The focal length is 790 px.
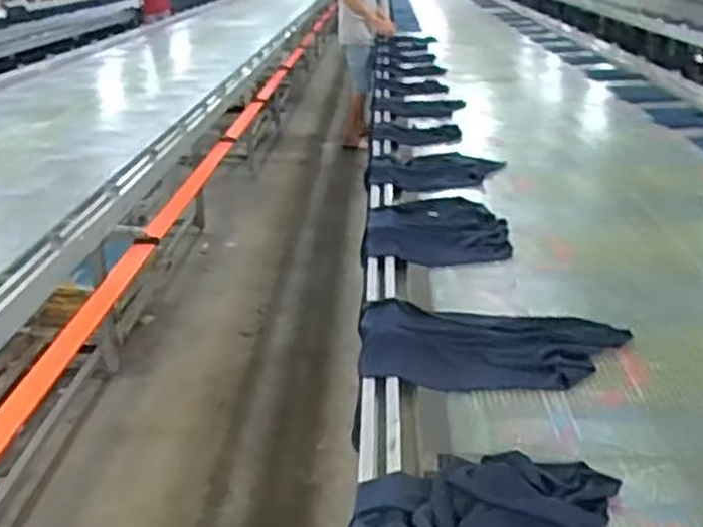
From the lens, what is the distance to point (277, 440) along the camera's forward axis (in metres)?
2.408

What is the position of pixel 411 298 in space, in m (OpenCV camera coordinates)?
(0.111, 0.064, 1.456)

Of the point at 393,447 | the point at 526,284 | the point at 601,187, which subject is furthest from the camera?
the point at 601,187

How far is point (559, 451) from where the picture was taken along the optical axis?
3.412ft

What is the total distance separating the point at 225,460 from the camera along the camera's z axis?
2.327 metres

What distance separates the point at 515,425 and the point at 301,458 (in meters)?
1.318

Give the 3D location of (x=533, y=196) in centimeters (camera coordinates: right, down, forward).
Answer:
(46.9, -17.3, 205.8)

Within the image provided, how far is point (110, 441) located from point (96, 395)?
28.3 cm

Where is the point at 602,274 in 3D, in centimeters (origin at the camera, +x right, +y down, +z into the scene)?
(49.8, 2.1, 158.8)

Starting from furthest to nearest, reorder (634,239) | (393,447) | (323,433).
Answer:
(323,433) > (634,239) > (393,447)

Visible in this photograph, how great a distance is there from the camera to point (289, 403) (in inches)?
102.13

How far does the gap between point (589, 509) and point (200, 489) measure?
150.7cm

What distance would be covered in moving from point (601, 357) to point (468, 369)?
8.63 inches

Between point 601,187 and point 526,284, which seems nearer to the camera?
point 526,284

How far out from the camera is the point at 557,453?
1036 millimetres

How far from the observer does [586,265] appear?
1626 mm

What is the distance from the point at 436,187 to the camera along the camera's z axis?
219.0cm

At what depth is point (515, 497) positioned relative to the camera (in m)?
0.898

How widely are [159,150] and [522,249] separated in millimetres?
1348

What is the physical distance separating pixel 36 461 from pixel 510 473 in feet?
5.700

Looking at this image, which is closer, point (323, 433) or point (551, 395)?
point (551, 395)

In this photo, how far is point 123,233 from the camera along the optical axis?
250.8 centimetres

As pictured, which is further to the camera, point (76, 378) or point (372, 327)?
point (76, 378)
